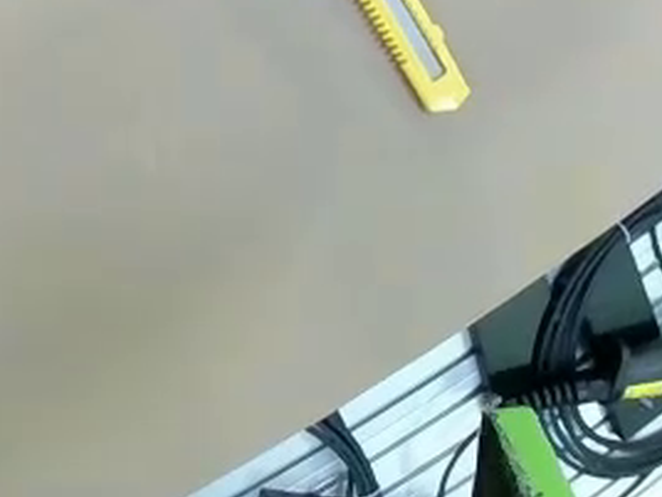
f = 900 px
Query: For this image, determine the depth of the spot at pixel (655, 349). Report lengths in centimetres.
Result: approximately 61.2 centimetres
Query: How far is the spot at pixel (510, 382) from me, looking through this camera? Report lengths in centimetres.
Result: approximately 61.7 centimetres
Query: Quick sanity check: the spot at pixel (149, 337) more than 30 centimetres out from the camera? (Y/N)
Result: Y
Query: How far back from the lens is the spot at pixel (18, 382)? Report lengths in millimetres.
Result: approximately 383 millimetres
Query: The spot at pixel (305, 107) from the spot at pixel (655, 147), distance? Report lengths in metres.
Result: approximately 0.198 metres
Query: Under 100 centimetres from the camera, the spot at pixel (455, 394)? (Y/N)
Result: Y
